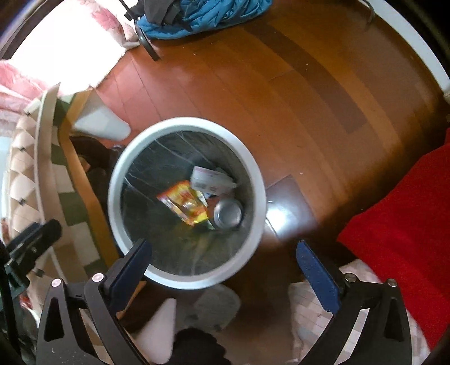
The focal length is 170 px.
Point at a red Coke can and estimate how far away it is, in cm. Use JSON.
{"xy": [228, 215], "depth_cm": 32.5}
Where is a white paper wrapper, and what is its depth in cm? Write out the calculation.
Position in the image: (211, 178)
Edge pixels: (210, 195), (216, 170)
Span in the image = sqrt((216 - 210)^2 + (195 - 170)^2) = 26 px
Real span ≈ 5.7 cm
Distance = focal length * real span / span in the image = 170 * 5.7 / 26 = 37.3 cm
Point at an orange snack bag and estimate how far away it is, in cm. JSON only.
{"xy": [184, 203], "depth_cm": 38.4}
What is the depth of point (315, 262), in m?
0.08
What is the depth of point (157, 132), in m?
0.23
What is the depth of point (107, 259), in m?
0.27
